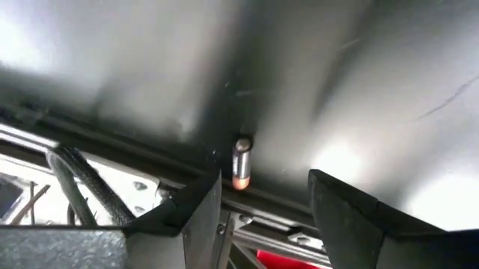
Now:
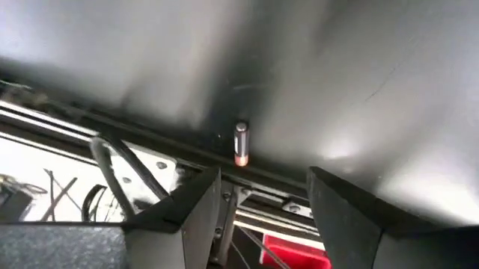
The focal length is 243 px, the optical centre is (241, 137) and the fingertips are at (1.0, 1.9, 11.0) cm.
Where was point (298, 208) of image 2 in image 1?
[308, 241]
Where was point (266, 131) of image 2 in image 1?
[272, 148]
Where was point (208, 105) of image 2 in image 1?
[201, 114]
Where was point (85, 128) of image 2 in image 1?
[40, 137]
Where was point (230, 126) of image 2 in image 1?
[229, 141]
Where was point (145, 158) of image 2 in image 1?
[119, 177]
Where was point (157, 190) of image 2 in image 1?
[127, 218]
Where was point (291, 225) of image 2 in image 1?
[296, 251]
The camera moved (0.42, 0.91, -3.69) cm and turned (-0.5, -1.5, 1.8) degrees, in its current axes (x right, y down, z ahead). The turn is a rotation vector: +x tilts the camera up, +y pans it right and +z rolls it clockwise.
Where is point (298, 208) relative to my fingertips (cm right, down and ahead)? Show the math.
Same point in image 1: (308, 241)
Lens distortion: small
Without the rotation = (308, 241) rotated by (0.5, 1.5, -1.8) degrees = (318, 237)
Disparity in y = 237 − 208 = 29 px
Pixels from centre = 237 − 137 = 100 px
Depth = (focal length × move down − pixels from centre × move ahead) ÷ disparity = (243 × 0.91 − 100 × (-3.69)) ÷ 29 = (221.13 − (-369)) ÷ 29 = 590.13 ÷ 29 = 20.3 cm
Right of the camera = (x − centre x) × depth ÷ focal length = (298 − 241) × 20.3 ÷ 243 = 4.8 cm
Down from the camera = (y − centre y) × depth ÷ focal length = (208 − 137) × 20.3 ÷ 243 = 5.9 cm
Offset = (right, down, depth) − fingertips = (4.8, 5.9, 20.3) − (1.0, 1.9, 11.0) = (3.8, 4.0, 9.3) cm
Between the fingers? no
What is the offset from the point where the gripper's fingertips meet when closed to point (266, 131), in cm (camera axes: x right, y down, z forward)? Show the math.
Same point in image 1: (272, 148)
Lens distortion: small
Without the rotation = (272, 148) rotated by (0.5, 1.5, -1.8) degrees = (279, 145)
Disparity in y = 145 − 131 = 14 px
Pixels from centre = 145 − 137 = 8 px
Depth = (focal length × move down − pixels from centre × move ahead) ÷ disparity = (243 × 0.91 − 8 × (-3.69)) ÷ 14 = (221.13 − (-29.52)) ÷ 14 = 250.65 ÷ 14 = 17.9 cm
Right of the camera = (x − centre x) × depth ÷ focal length = (266 − 241) × 17.9 ÷ 243 = 1.8 cm
Down from the camera = (y − centre y) × depth ÷ focal length = (131 − 137) × 17.9 ÷ 243 = -0.4 cm
Offset = (right, down, depth) − fingertips = (1.8, -0.4, 17.9) − (1.0, 1.9, 11.0) = (0.8, -2.3, 6.9) cm
Between the fingers? no
